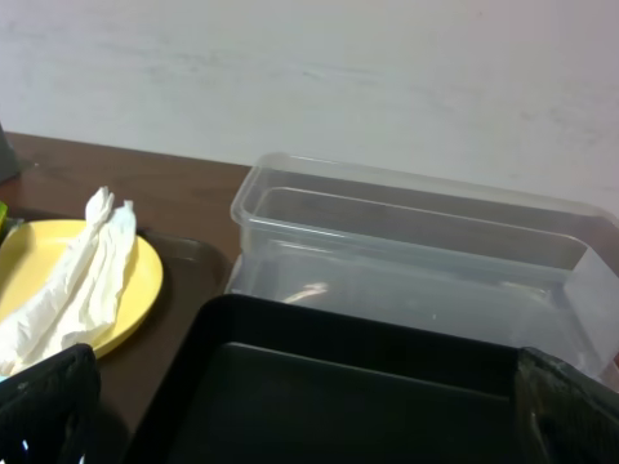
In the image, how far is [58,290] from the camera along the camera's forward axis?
0.314 m

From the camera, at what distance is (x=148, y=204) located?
48.0 centimetres

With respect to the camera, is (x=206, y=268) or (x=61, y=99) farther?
(x=61, y=99)

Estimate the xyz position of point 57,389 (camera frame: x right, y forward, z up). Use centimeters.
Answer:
(-5.3, 8.6, -3.3)

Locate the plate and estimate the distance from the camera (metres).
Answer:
[137, 276], 0.348 metres

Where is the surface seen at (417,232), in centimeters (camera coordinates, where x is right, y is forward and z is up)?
(10.3, 40.3, 0.0)

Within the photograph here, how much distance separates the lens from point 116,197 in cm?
48.2

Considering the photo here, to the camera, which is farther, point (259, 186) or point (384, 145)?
point (384, 145)

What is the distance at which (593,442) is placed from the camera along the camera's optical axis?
2.47 inches

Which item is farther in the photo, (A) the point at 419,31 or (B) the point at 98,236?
(A) the point at 419,31

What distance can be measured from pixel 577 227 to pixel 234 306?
31.3 cm

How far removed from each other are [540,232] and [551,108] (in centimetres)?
25.3

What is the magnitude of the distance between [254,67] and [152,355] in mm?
395

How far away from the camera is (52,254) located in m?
0.366

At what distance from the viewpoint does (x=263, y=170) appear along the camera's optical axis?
0.361 meters

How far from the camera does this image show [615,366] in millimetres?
342

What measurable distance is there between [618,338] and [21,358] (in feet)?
1.386

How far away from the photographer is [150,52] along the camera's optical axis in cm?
54.1
